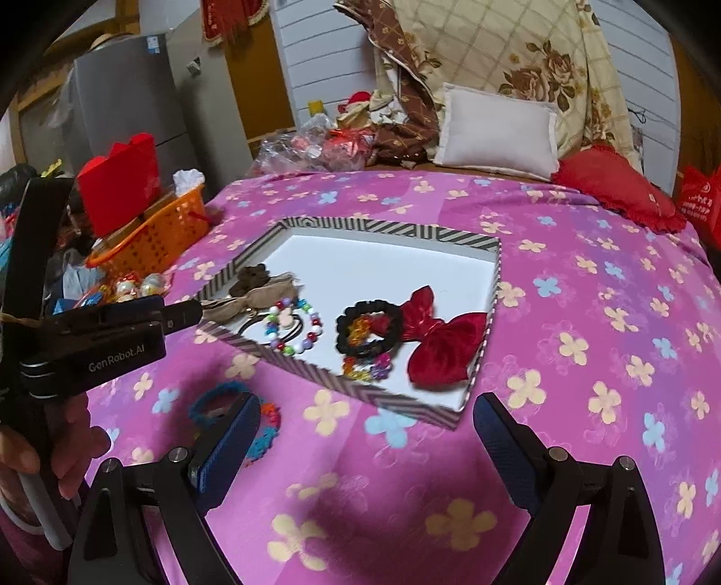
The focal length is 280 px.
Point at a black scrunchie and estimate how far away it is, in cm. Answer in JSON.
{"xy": [374, 348], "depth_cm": 22.2}
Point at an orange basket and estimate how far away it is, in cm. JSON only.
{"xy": [143, 248], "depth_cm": 41.2}
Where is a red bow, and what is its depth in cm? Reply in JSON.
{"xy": [446, 350], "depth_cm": 20.6}
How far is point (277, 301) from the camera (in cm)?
29.6
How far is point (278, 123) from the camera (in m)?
1.057
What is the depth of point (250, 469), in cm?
18.4
